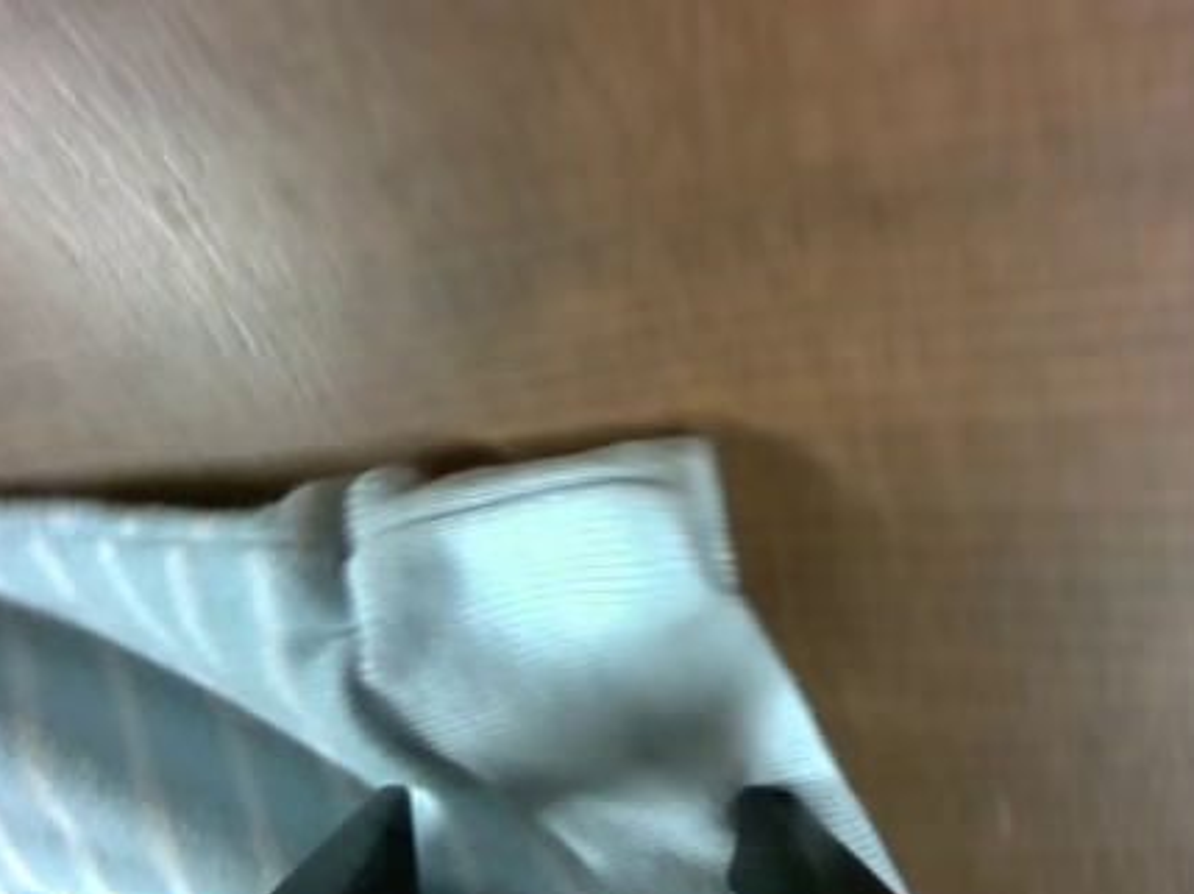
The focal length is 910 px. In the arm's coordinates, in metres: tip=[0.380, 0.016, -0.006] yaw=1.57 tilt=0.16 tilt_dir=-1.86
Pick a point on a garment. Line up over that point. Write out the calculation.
Garment: at (73, 700)
Spot straight below the gripper: (599, 829)
Gap right in the picture ~ -0.064 m
Gap up in the picture ~ 0.007 m
Picture right, in the arm's axes = (cos(yaw), sin(yaw)) = (cos(1.57), sin(1.57)) = (0.001, 1.000)
Picture up, in the arm's axes = (-sin(yaw), cos(yaw)) = (-1.000, 0.001)
Move = gap right * picture right + gap up * picture up = -0.064 * (0.001, 1.000) + 0.007 * (-1.000, 0.001) = (-0.007, -0.064) m
New position = tip + move = (0.380, 0.016) + (-0.007, -0.064) = (0.373, -0.048) m
Distance to move = sqrt((-0.007)**2 + (-0.064)**2) = 0.064 m
Lined up before moving (within 0.02 m)? 0.064 >= 0.02, so no
